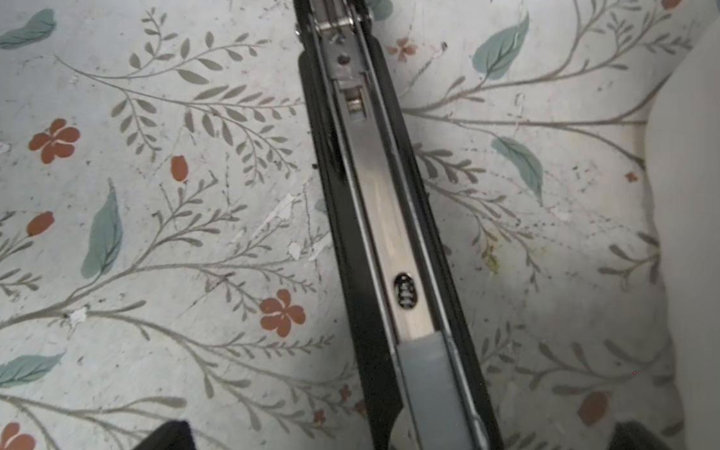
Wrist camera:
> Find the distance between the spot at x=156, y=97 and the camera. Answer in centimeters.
Its depth is about 17.1 cm.
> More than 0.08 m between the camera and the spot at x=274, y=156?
Yep.
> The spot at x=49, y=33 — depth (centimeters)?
The depth is 18.2 cm.
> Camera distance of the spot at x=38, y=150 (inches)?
The camera is 6.7 in from the spot at x=38, y=150.
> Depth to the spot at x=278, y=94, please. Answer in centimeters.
16.6 cm from the camera.
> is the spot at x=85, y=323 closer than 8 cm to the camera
Nope.
